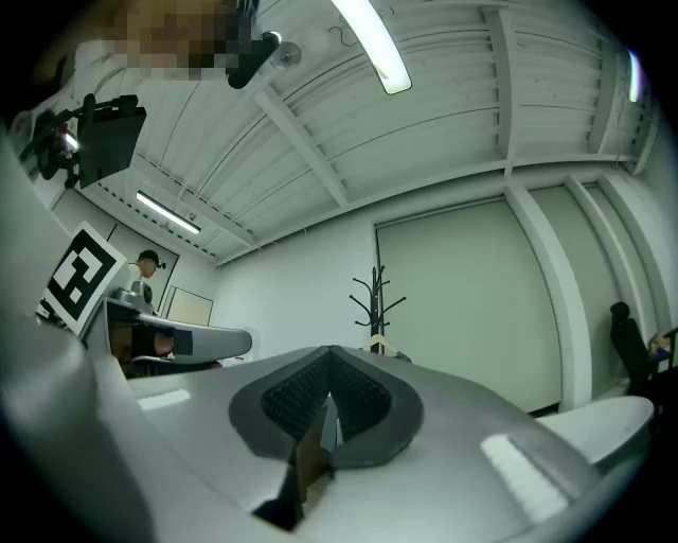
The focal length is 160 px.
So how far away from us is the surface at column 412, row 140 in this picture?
~1.3 m
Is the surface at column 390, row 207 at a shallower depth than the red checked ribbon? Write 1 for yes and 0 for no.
Red checked ribbon not visible
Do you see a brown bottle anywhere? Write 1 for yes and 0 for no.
0
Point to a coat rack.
column 376, row 302
